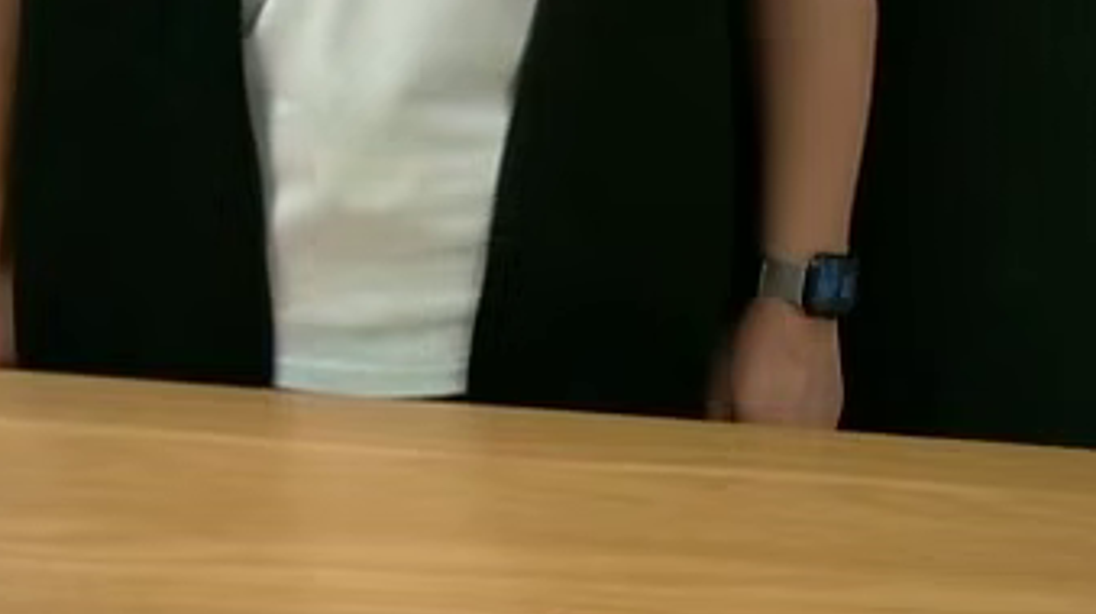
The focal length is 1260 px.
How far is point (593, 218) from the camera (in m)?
0.66
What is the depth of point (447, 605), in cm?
47.3
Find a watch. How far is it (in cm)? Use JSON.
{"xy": [816, 285], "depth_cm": 69.9}
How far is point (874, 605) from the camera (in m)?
0.49
